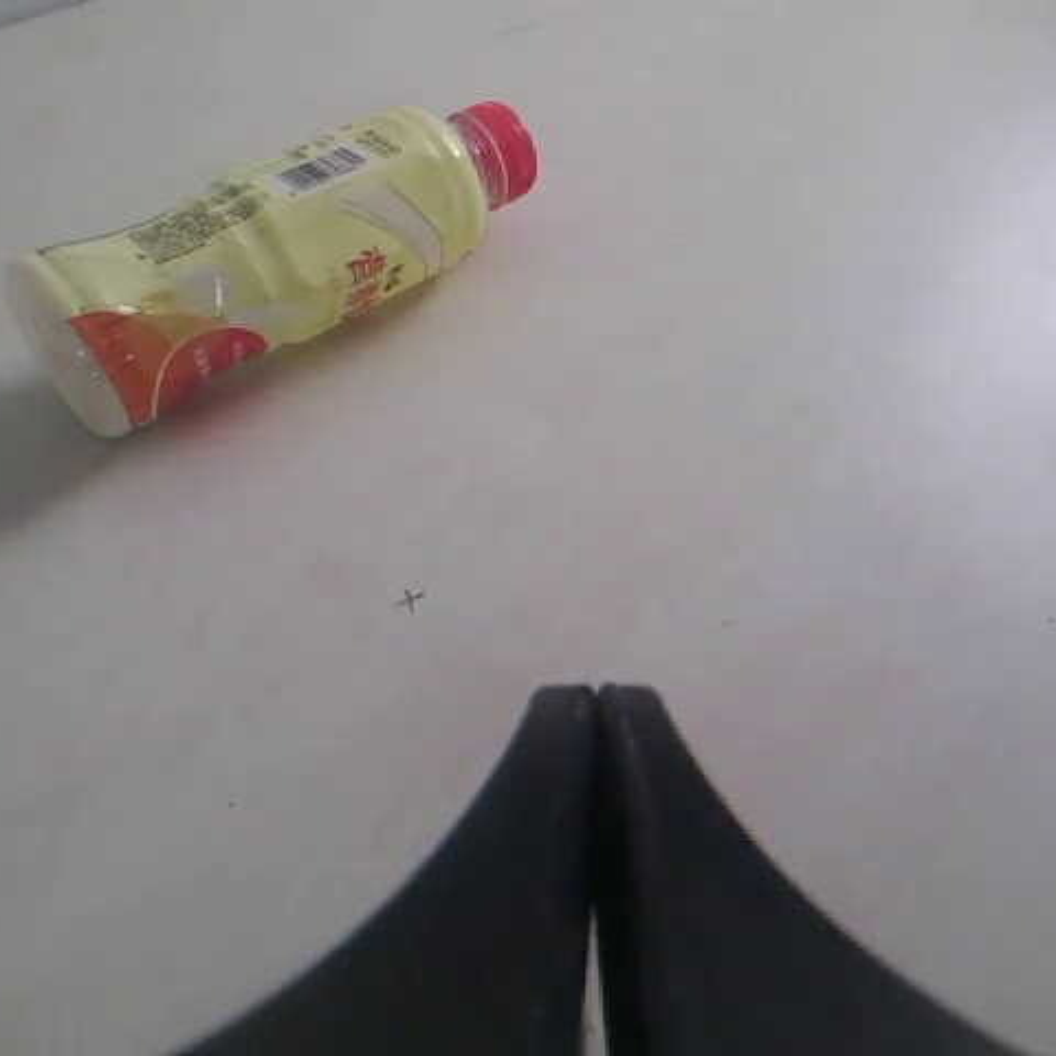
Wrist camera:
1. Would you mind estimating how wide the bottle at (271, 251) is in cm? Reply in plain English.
The true width of the bottle at (271, 251) is 6.0 cm.
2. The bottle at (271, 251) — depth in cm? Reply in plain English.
Seen from the camera, the bottle at (271, 251) lies at a depth of 36.9 cm.
